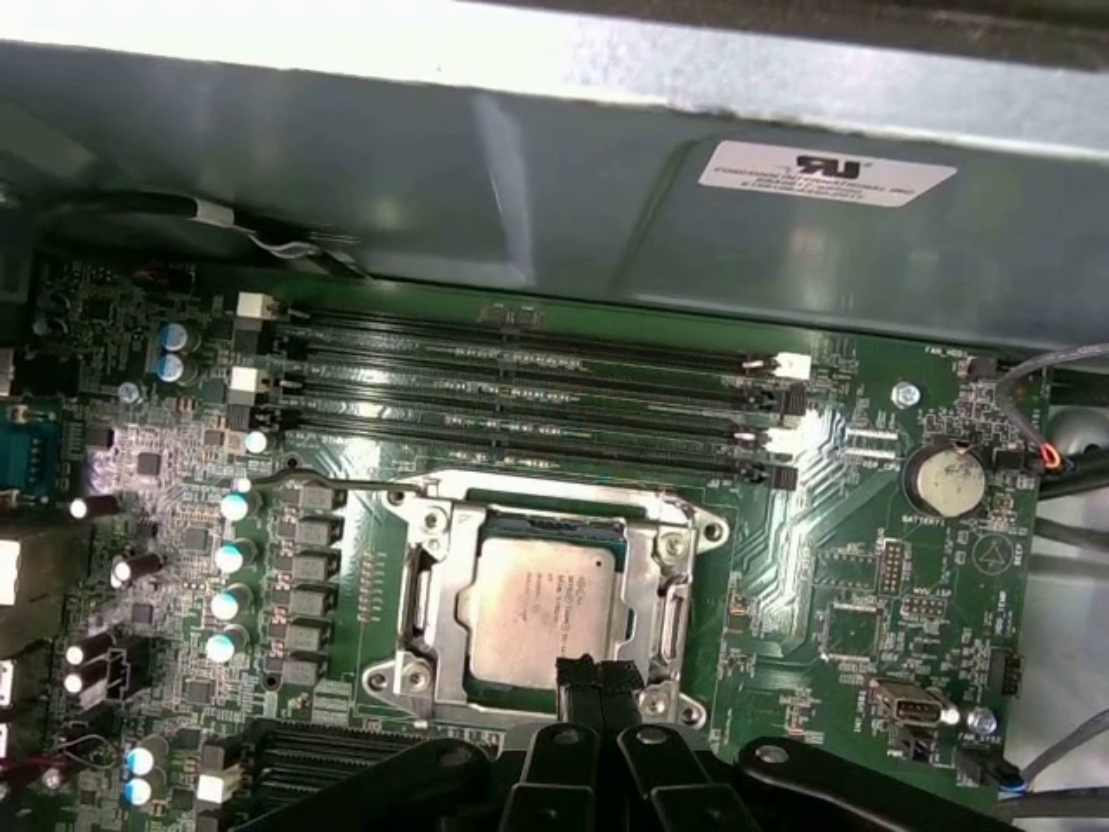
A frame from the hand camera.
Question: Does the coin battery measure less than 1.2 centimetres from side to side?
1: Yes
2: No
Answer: 2: No

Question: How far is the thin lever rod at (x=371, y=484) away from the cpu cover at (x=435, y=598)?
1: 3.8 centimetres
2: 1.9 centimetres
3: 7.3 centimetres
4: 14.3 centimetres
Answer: 1: 3.8 centimetres

